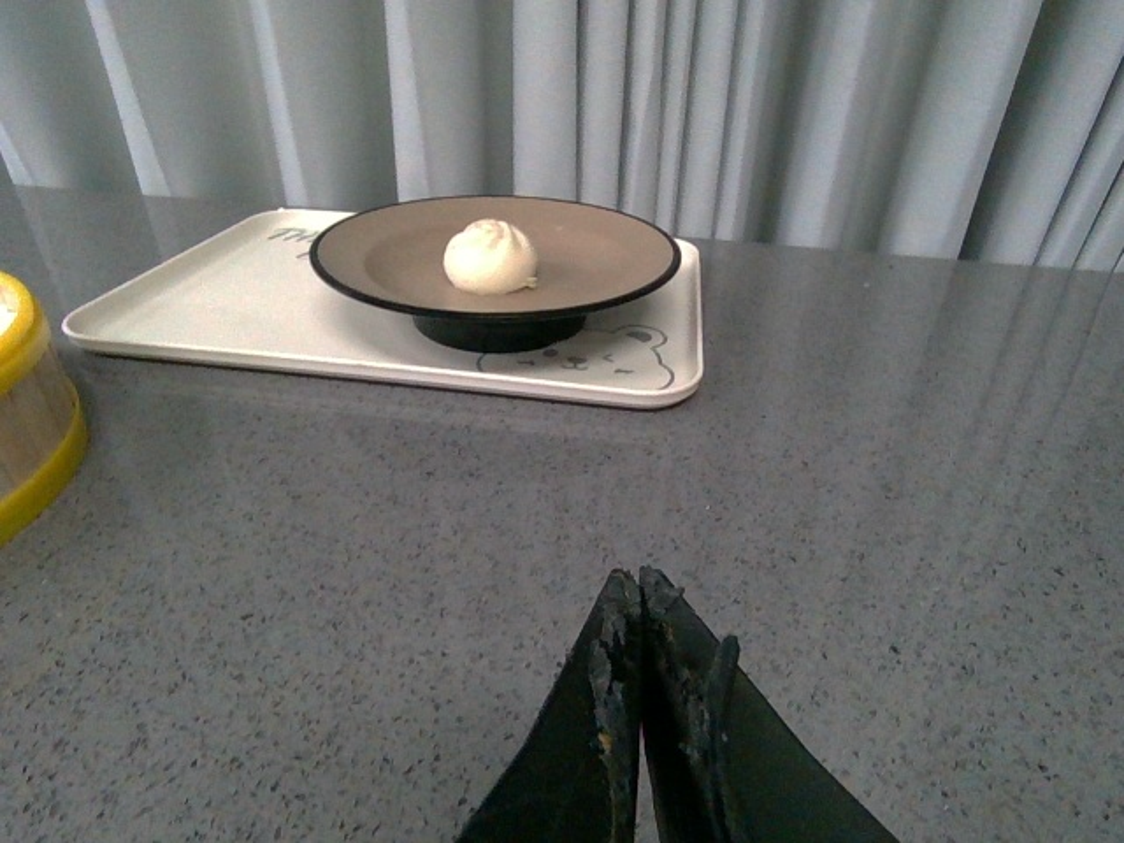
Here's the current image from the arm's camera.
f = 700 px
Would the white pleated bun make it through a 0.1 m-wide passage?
yep
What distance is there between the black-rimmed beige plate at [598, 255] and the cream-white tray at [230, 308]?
Estimated: 0.25 m.
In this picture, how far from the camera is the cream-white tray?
Its depth is about 0.47 m.
